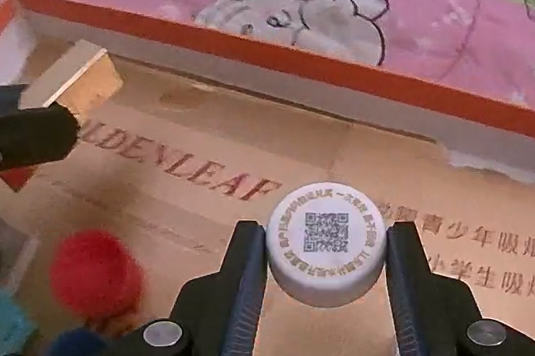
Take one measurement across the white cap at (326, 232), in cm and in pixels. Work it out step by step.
Actual size ≈ 3.0 cm
Edge pixels: (326, 183), (326, 306)
Apparent size = 306 - 183 = 123 px
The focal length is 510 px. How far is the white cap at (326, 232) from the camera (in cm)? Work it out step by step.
Distance = focal length · actual size / apparent size = 510 · 3.0 / 123 = 12.4 cm
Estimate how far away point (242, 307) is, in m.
0.090
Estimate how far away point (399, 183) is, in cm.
18.5
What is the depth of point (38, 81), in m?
0.164
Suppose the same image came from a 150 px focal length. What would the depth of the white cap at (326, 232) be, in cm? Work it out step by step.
Distance = focal length · actual size / apparent size = 150 · 3.0 / 123 = 3.7 cm
